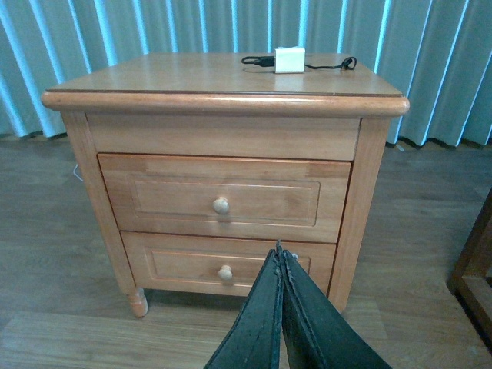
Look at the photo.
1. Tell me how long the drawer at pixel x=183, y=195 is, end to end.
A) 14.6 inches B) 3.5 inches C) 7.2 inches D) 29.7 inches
A
